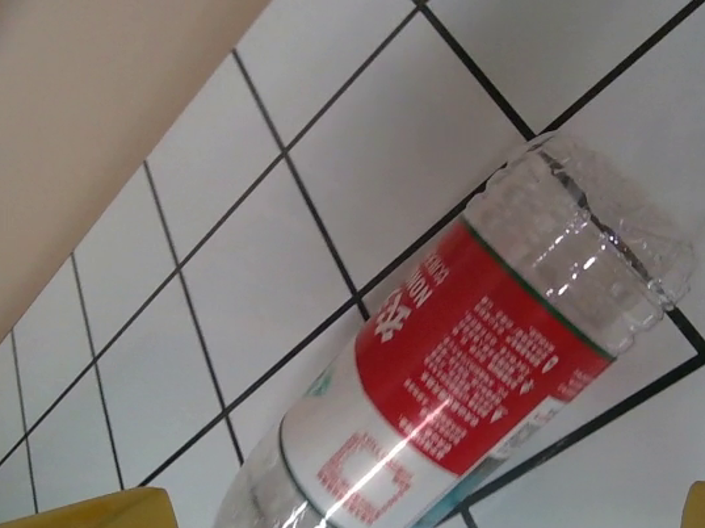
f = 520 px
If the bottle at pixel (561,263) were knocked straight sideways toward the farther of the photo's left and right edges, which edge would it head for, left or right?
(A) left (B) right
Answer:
(A)
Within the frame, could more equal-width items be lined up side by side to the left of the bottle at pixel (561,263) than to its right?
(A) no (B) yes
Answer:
(B)
